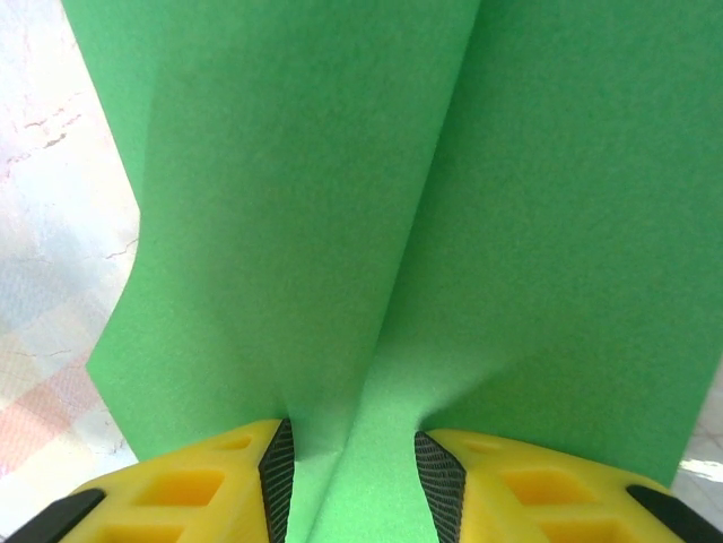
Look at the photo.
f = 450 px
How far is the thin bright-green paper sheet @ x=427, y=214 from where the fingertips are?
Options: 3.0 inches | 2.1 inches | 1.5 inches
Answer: 2.1 inches
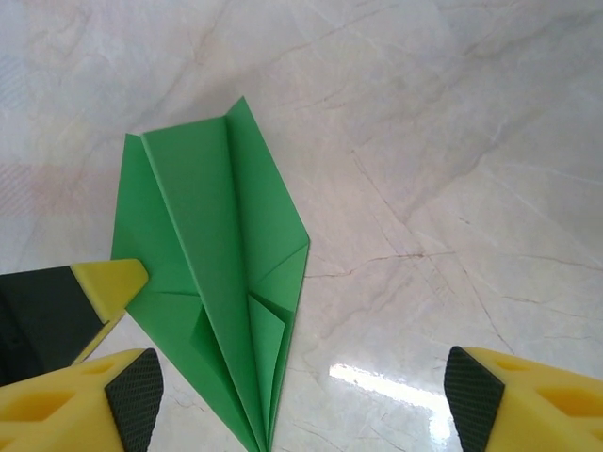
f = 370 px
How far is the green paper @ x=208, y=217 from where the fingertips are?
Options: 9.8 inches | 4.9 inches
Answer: 4.9 inches
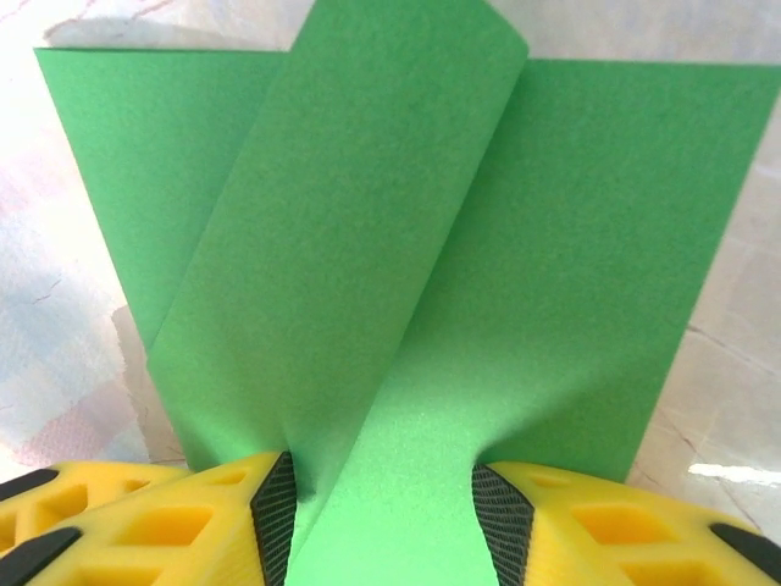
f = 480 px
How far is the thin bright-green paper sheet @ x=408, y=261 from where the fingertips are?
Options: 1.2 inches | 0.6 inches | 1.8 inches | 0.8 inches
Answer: 1.8 inches
